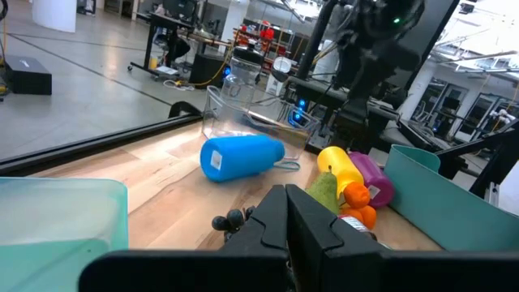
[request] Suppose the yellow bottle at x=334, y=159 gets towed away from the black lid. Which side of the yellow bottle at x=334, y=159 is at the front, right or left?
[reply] Right.
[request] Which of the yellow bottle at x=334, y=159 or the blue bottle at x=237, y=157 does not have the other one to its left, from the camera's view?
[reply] The blue bottle.
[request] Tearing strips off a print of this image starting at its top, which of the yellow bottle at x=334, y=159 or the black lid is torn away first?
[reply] The black lid.
